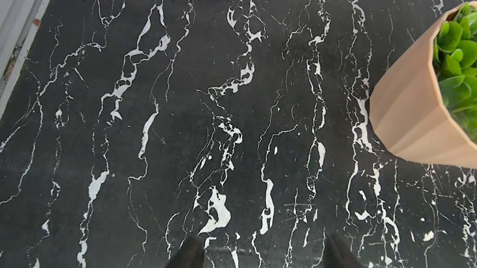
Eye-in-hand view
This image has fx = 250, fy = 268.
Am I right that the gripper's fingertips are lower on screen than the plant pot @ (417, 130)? Yes
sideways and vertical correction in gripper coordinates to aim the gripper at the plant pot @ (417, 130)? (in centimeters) Right 13.1 cm and down 2.4 cm
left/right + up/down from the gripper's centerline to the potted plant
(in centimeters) Right 16.1 cm and up 0.9 cm
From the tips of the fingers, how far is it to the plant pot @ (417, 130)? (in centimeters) 18.0 cm
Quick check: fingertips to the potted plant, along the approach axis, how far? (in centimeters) 10.9 cm
